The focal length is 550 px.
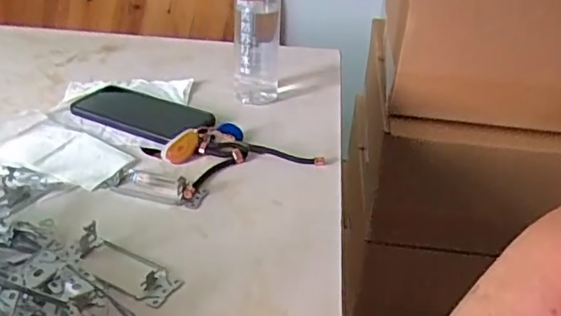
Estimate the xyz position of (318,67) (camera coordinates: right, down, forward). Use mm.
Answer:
(54, -127, 772)

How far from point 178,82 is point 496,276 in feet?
1.590

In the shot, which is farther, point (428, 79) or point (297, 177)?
point (428, 79)

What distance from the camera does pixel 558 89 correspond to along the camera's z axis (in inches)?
31.44

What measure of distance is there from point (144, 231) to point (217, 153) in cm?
13.6

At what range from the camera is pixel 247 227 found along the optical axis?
0.487 meters

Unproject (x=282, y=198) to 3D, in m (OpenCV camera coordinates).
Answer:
(0.002, 0.039, 0.528)

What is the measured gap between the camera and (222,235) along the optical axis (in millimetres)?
473

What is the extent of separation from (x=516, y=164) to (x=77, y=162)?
24.40 inches

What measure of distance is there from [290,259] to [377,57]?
0.661 meters

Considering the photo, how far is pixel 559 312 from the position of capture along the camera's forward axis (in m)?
0.333

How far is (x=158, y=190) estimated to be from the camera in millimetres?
520

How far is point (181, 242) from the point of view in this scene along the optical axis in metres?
0.462

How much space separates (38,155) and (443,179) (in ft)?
1.888

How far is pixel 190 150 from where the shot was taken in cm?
57.6

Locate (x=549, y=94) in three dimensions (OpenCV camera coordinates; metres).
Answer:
(0.391, -0.092, 0.804)

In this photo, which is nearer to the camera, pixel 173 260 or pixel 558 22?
pixel 173 260

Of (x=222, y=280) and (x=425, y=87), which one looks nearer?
(x=222, y=280)

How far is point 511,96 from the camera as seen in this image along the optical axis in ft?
2.647

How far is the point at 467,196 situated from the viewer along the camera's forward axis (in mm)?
864

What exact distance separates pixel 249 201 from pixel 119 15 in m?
1.128

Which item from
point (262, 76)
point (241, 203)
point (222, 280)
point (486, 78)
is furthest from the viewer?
point (486, 78)

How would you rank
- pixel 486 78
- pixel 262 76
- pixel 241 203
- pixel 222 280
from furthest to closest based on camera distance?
pixel 486 78 → pixel 262 76 → pixel 241 203 → pixel 222 280
